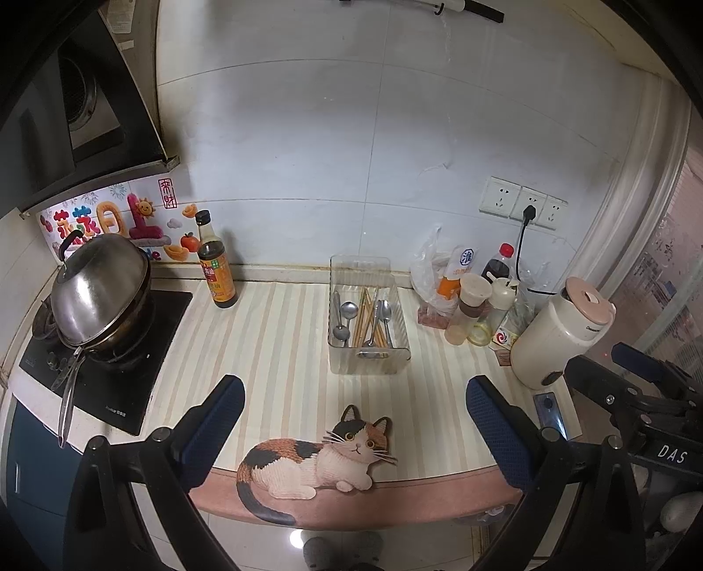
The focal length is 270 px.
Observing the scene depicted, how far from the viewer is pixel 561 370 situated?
1.470ft

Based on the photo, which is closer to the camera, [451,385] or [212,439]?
[212,439]

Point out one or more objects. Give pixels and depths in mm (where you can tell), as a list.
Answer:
- steel lid (99, 294)
- clear plastic tray (368, 356)
- sauce bottle (215, 264): 518 mm

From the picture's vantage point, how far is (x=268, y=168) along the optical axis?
48.4 cm

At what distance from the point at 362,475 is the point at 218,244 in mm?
529

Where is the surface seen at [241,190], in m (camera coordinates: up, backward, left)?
(0.232, -0.513, 0.243)

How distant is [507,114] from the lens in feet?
1.27

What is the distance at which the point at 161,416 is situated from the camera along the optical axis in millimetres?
397

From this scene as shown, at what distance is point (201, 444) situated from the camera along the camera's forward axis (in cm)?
6.6

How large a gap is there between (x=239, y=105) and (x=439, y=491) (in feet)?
2.59

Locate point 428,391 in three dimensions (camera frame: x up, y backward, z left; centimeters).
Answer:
(-18.8, -51.4, -15.0)

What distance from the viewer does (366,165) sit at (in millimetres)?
490

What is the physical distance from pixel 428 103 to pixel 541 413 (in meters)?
0.69

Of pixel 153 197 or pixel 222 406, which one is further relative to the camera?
pixel 153 197

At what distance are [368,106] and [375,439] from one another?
1.969 feet

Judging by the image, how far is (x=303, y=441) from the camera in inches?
16.61

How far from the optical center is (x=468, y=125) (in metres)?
0.42

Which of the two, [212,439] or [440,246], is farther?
[440,246]
